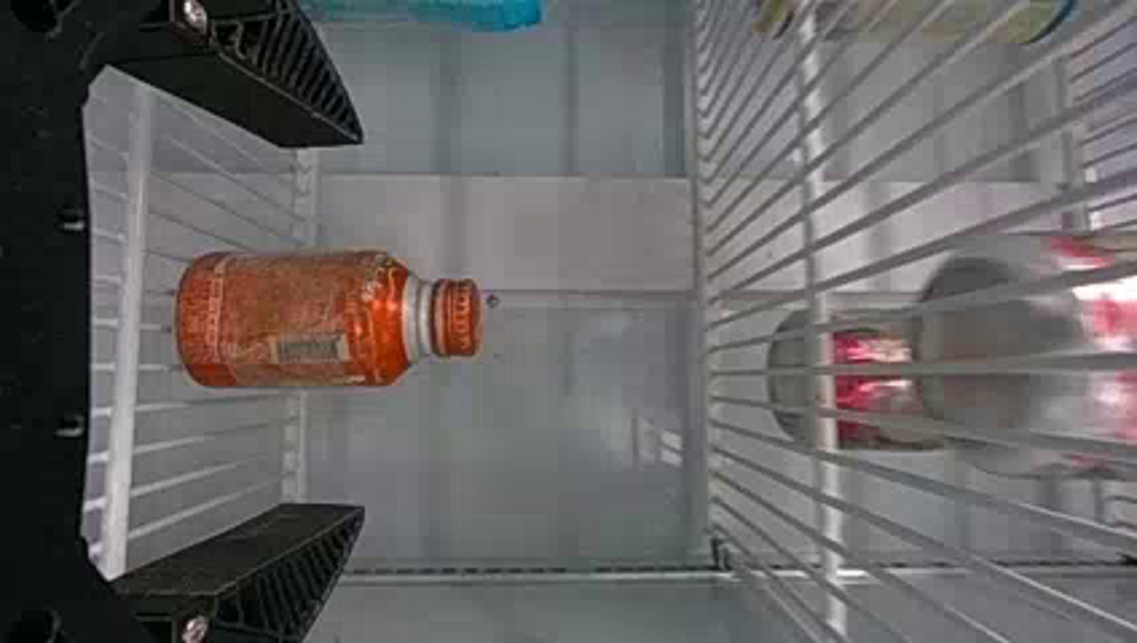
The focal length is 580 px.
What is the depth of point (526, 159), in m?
0.440
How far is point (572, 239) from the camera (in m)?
0.420
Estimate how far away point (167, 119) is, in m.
0.393
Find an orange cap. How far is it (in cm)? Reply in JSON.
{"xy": [457, 293], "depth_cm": 26.3}
